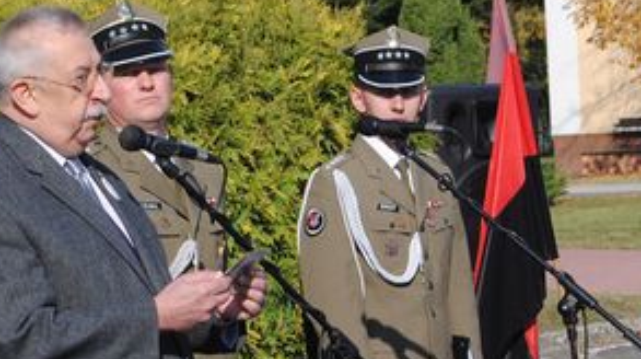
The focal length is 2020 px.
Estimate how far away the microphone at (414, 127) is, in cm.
570.5
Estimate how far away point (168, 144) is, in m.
4.32
